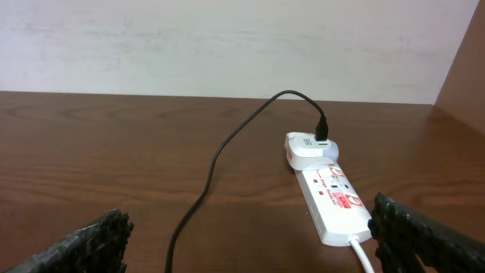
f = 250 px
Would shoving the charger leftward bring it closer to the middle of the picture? Yes
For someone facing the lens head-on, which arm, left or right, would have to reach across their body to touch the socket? Right
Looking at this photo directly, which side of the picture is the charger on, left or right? Right
